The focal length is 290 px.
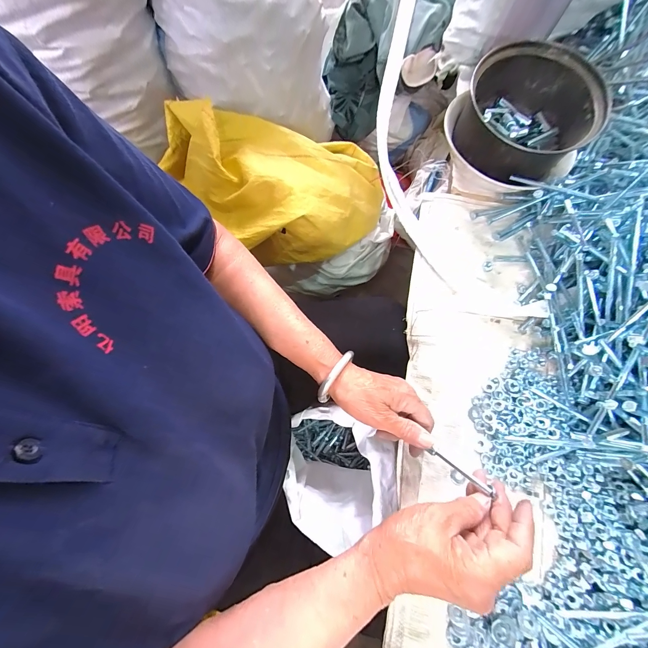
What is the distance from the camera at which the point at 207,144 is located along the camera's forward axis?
39.5 centimetres

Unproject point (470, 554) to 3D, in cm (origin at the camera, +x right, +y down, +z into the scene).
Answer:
(11.1, 17.4, 21.6)

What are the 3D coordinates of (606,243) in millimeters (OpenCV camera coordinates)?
(360, -103, 364)

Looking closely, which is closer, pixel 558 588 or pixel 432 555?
pixel 432 555

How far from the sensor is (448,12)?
0.537 meters

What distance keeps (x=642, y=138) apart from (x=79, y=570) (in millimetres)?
812

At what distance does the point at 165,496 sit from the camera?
0.198 meters

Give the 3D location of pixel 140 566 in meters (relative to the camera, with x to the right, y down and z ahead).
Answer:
(-0.112, 0.148, 0.174)

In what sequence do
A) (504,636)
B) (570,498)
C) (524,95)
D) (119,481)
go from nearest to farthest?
1. (119,481)
2. (504,636)
3. (570,498)
4. (524,95)

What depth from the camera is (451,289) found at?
15.91 inches

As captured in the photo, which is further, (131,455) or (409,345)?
(409,345)

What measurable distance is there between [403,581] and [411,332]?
0.268 m

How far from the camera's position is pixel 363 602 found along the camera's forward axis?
22.8 cm

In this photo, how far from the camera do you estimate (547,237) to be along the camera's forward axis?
1.408ft

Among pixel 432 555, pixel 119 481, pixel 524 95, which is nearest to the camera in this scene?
pixel 119 481

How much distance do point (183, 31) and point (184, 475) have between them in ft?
1.798

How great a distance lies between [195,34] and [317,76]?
0.191 meters

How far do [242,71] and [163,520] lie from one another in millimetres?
551

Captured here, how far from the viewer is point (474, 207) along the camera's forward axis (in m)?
0.448

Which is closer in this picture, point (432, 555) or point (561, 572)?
point (432, 555)

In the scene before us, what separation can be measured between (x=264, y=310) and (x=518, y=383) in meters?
0.335

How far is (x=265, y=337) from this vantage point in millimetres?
332

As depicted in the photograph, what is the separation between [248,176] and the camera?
16.48 inches
